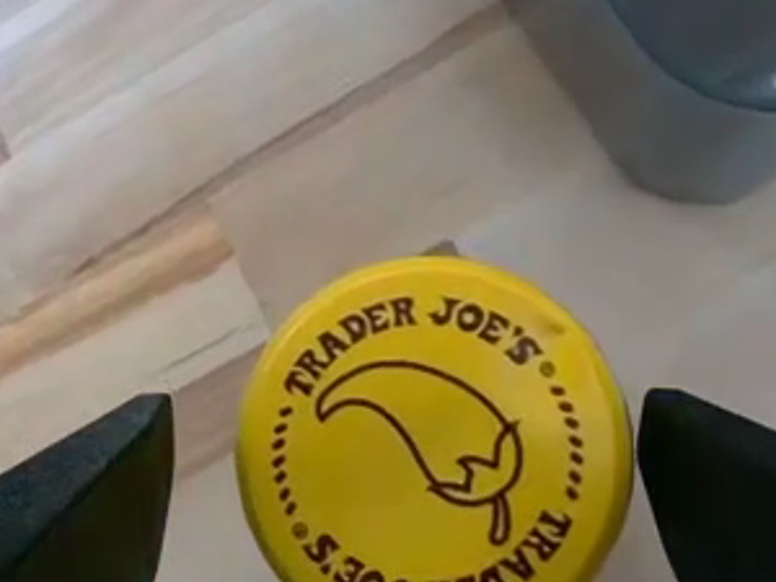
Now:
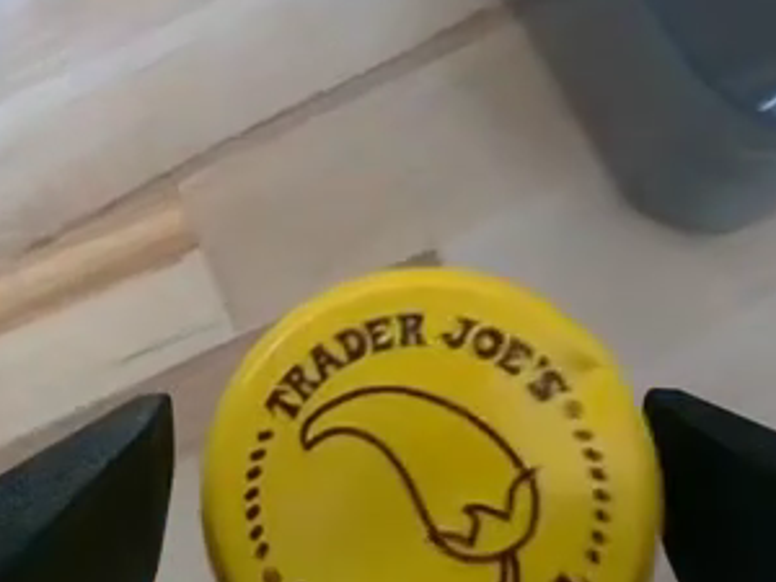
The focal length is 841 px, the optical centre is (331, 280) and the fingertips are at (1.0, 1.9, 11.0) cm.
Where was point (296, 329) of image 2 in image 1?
[306, 319]
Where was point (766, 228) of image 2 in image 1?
[761, 197]
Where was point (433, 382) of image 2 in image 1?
[425, 354]
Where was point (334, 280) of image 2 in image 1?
[341, 274]
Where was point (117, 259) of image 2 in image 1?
[158, 274]
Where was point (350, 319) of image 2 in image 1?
[351, 307]
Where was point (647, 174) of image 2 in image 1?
[642, 155]
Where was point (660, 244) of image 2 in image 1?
[665, 219]
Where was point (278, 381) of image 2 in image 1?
[293, 364]
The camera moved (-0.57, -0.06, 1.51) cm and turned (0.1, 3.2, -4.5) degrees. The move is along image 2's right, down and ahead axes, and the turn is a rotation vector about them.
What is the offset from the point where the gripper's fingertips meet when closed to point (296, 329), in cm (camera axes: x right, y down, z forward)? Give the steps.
Match in image 1: (306, 319)
Lens distortion: small
With the camera's turn undone = (306, 319) rotated by (-0.1, -3.2, 4.5) degrees = (256, 317)
Disparity in x = 256 − 296 = -40 px
Pixels from centre = 256 − 331 = -75 px
Depth = (focal length × move right − pixels from centre × move ahead) ÷ disparity = (841 × (-0.57) − (-75) × 1.51) ÷ (-40) = (-479.37 − (-113.25)) ÷ (-40) = -366.12 ÷ (-40) = 9.2 cm
Right of the camera = (x − centre x) × depth ÷ focal length = (296 − 331) × 9.2 ÷ 841 = -0.4 cm
Down from the camera = (y − centre y) × depth ÷ focal length = (329 − 280) × 9.2 ÷ 841 = 0.5 cm
From the fingertips = (right, down, depth) − fingertips = (-0.4, 0.5, 9.2) − (1.0, 1.9, 11.0) = (-1.4, -1.4, -1.8) cm
Between the fingers? no
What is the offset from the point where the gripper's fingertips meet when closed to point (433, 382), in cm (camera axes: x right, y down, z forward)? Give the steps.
Match in image 1: (425, 354)
Lens distortion: small
With the camera's turn undone = (425, 354) rotated by (-0.1, -3.2, 4.5) degrees = (372, 360)
Disparity in x = 372 − 433 = -61 px
Pixels from centre = 372 − 331 = 41 px
Depth = (focal length × move right − pixels from centre × move ahead) ÷ disparity = (841 × (-0.57) − 41 × 1.51) ÷ (-61) = (-479.37 − 61.91) ÷ (-61) = -541.28 ÷ (-61) = 8.9 cm
Right of the camera = (x − centre x) × depth ÷ focal length = (433 − 331) × 8.9 ÷ 841 = 1.1 cm
Down from the camera = (y − centre y) × depth ÷ focal length = (382 − 280) × 8.9 ÷ 841 = 1.1 cm
From the fingertips = (right, down, depth) − fingertips = (1.1, 1.1, 8.9) − (1.0, 1.9, 11.0) = (0.1, -0.8, -2.1) cm
Between the fingers? maybe
